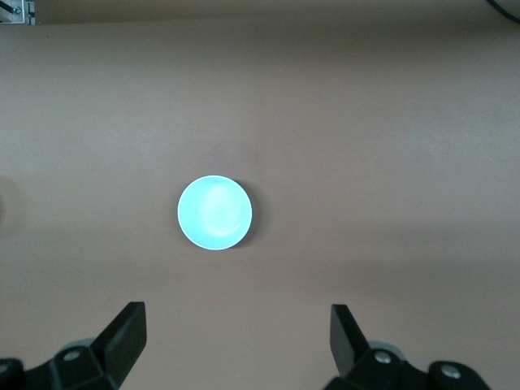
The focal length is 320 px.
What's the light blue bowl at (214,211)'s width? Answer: 4.8 inches
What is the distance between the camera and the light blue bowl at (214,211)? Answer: 21.3 inches
